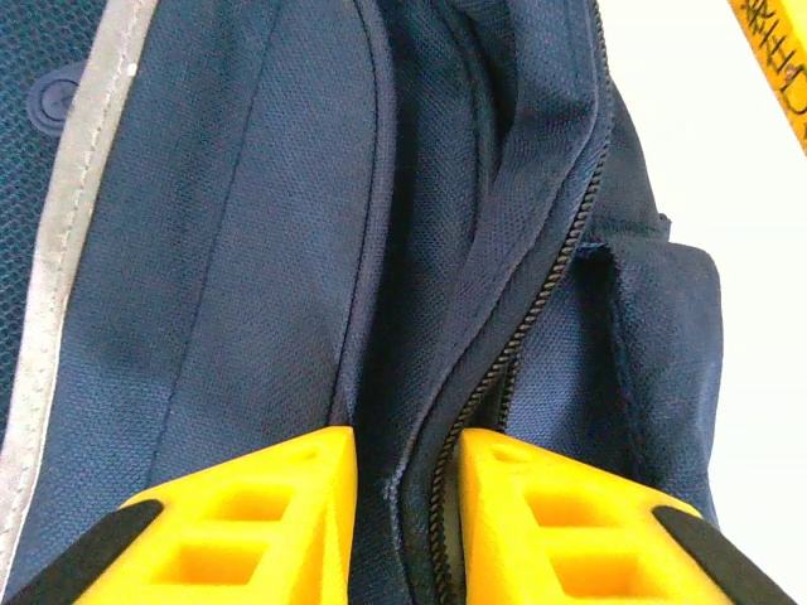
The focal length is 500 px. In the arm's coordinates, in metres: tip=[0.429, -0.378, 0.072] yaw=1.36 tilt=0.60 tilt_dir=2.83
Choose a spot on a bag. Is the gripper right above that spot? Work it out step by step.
Bag: at (371, 214)
Spot straight below the gripper: (406, 453)
Error right in the picture: about -0.008 m
Error up in the picture: about 0.047 m
Picture right, in the arm's axes = (cos(yaw), sin(yaw)) = (cos(1.36), sin(1.36)) = (0.209, 0.978)
Picture up, in the arm's axes = (-sin(yaw), cos(yaw)) = (-0.978, 0.209)
Move = error right * picture right + error up * picture up = -0.008 * (0.209, 0.978) + 0.047 * (-0.978, 0.209) = (-0.048, 0.002) m
Target = tip + move = (0.429, -0.378) + (-0.048, 0.002) = (0.381, -0.376) m
Length of the move = sqrt((-0.048)^2 + 0.002^2) = 0.048 m
Lined up (within 0.02 m)? 0.048 >= 0.02, so no
